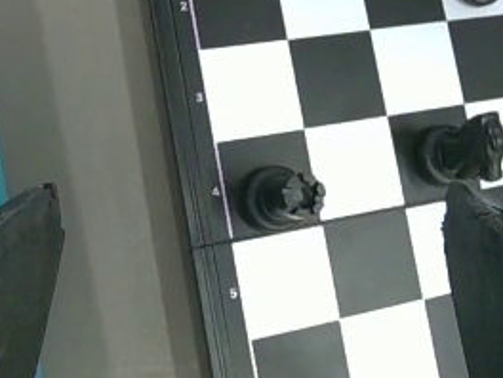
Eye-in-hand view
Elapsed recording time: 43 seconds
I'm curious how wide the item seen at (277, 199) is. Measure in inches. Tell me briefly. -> The width of the item seen at (277, 199) is 0.9 in.
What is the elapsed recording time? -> 43 seconds
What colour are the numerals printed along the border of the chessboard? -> The numerals are white.
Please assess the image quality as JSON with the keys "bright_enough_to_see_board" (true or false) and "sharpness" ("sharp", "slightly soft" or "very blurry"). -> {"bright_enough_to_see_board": true, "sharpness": "slightly soft"}
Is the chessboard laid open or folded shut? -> The chessboard is laid open.
